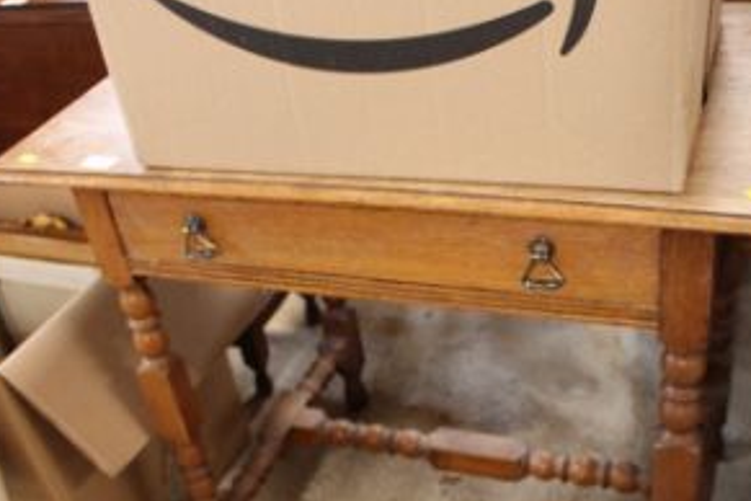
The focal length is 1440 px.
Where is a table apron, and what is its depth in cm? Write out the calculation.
Position in the image: (398, 256)
Edges: (120, 231), (656, 277)
Size in the image = √((656 − 120)² + (277 − 231)²) = 538 px
True size ≈ 60.9 cm
Depth = focal length × true size / size in the image = 1440 × 60.9 / 538 = 163.0 cm
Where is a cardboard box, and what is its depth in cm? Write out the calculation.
Position in the image: (411, 52)
Edges: (101, 42), (705, 63)
Size in the image = √((705 − 101)² + (63 − 42)²) = 604 px
True size ≈ 61.3 cm
Depth = focal length × true size / size in the image = 1440 × 61.3 / 604 = 146.1 cm
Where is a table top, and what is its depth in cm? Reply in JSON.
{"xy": [726, 189], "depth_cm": 146.4}
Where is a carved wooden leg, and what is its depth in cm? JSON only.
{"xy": [677, 445], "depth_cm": 167.4}
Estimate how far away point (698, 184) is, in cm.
147.4
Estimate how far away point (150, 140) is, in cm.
162.9
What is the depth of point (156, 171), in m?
1.646
